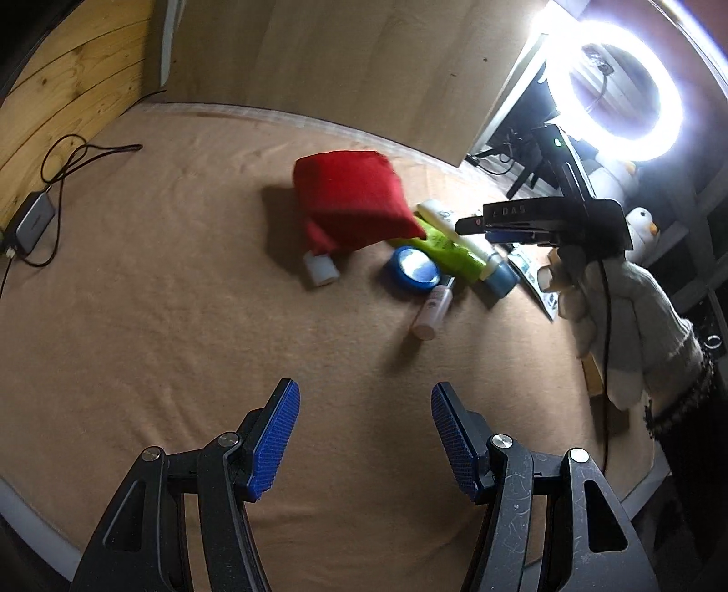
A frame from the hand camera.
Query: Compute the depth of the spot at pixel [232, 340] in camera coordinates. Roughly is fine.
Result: The depth is 7 inches.
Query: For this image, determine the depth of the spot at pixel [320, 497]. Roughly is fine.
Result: Maybe 6 inches.
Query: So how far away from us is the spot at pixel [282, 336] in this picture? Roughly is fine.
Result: The spot at pixel [282, 336] sits about 8 inches away.
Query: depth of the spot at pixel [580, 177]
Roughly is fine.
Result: The depth is 6 inches.
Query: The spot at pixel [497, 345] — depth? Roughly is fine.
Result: The camera is 10 inches from the spot at pixel [497, 345].
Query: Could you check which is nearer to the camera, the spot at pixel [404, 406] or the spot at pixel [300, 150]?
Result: Should be the spot at pixel [404, 406].
